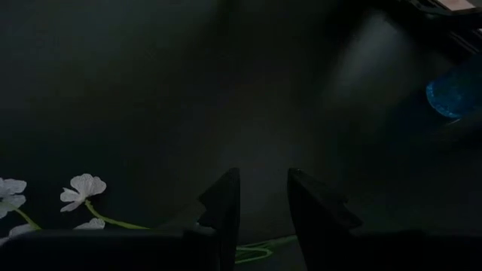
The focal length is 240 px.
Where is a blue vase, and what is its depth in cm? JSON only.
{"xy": [454, 90], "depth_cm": 30.4}
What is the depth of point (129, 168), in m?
0.23
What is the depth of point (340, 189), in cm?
27.3
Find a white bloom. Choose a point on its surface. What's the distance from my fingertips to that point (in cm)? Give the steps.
Where the fingertips would meet: at (265, 180), depth: about 11.0 cm
White bloom: at (89, 185), depth: about 21.3 cm
Forward = object depth - fingertip depth = 21.3 - 11.0 = 10.3 cm
Right of the fingertips: about -14.5 cm
Down from the fingertips: about 2.3 cm
Distance = sqrt(forward^2 + right^2 + down^2) = sqrt(10.3^2 + (-14.5)^2 + 2.3^2) = 17.9 cm
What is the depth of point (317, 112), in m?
0.30
